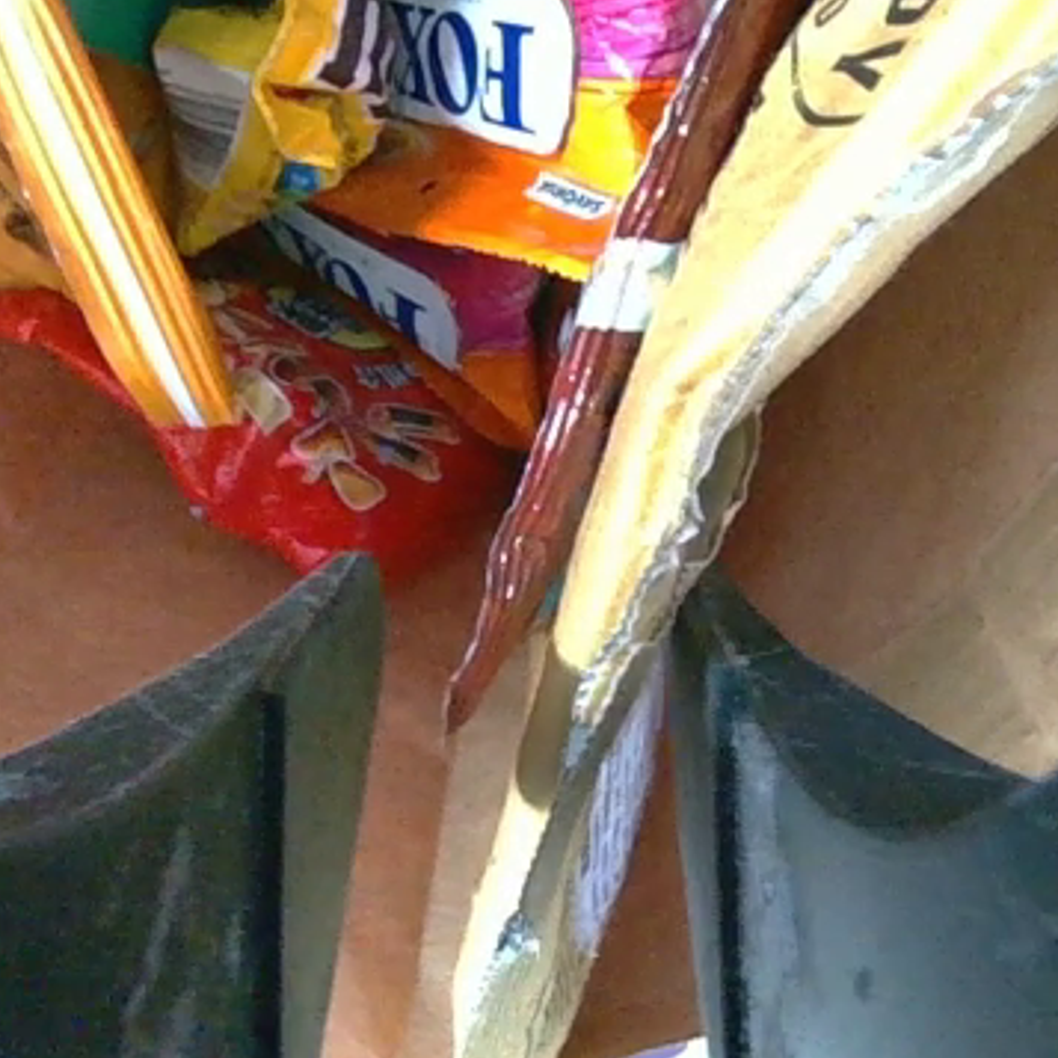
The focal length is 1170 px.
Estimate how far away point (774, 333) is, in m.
0.10
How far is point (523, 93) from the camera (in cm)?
22.7
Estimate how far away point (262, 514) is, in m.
0.27
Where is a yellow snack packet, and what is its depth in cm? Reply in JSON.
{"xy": [280, 87], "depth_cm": 22.0}
